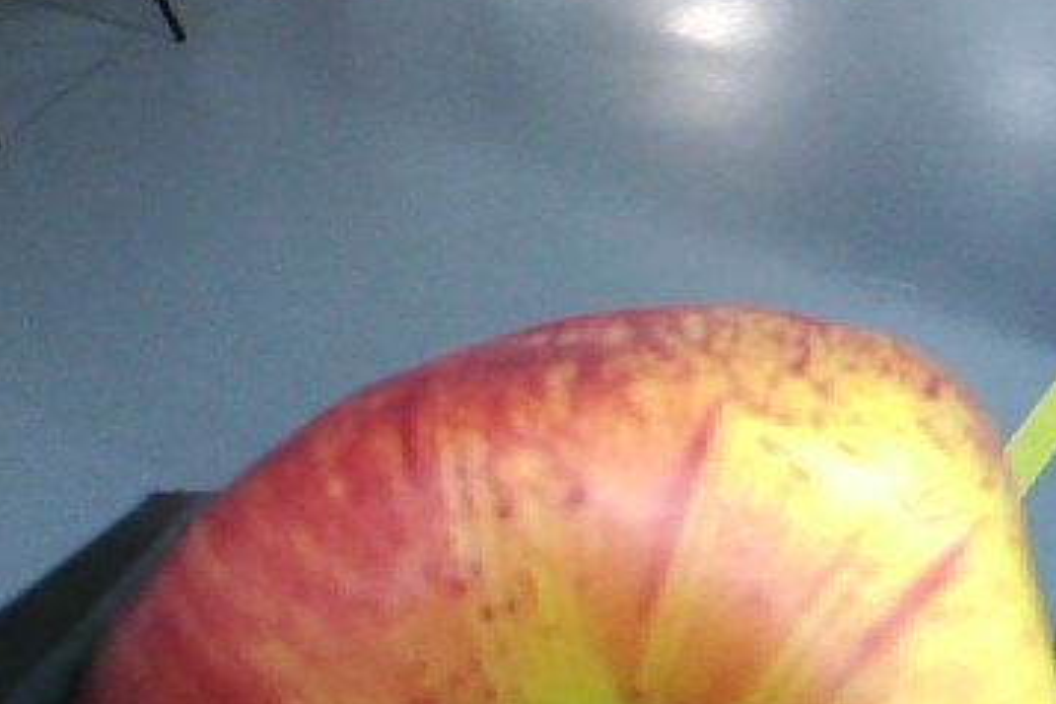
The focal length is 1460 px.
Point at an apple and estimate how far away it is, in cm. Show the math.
Location: (610, 658)
Edges: (99, 652), (1054, 652)
Size in pixels = 1054 − 99 = 955 px
Real size ≈ 6.0 cm
Depth = focal length × real size / size in pixels = 1460 × 6.0 / 955 = 9.2 cm
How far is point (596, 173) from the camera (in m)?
2.408
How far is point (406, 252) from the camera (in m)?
2.248
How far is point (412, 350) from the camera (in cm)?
203.4
